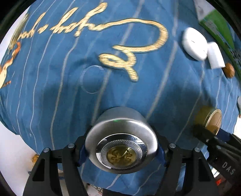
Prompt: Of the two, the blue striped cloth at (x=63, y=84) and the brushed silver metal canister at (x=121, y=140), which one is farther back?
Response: the blue striped cloth

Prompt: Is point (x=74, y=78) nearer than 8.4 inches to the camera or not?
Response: yes

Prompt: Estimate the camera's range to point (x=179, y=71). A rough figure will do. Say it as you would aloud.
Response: four inches

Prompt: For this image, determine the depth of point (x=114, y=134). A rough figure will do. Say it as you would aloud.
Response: three inches

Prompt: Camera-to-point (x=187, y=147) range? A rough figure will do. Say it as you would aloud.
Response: four inches

